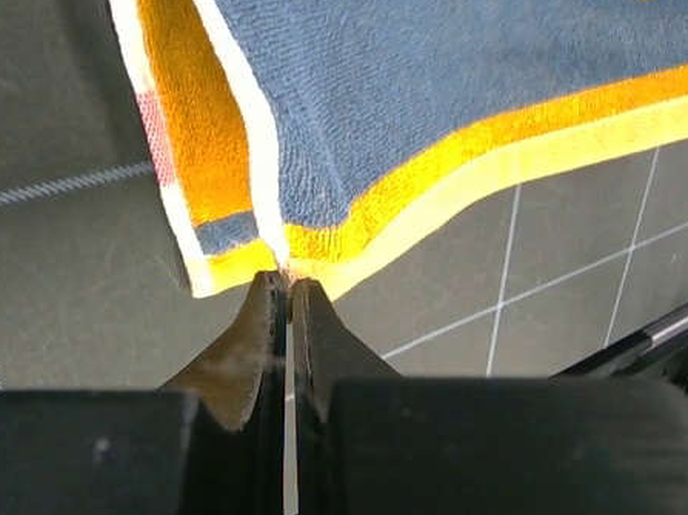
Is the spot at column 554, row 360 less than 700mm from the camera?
yes
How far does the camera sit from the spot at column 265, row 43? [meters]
0.155m
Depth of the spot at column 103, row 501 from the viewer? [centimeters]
3.0cm
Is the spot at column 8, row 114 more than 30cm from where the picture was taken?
no
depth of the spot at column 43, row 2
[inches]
5.3in
